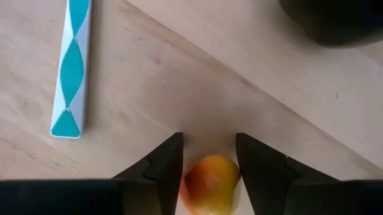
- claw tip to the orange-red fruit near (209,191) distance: 1.1 inches
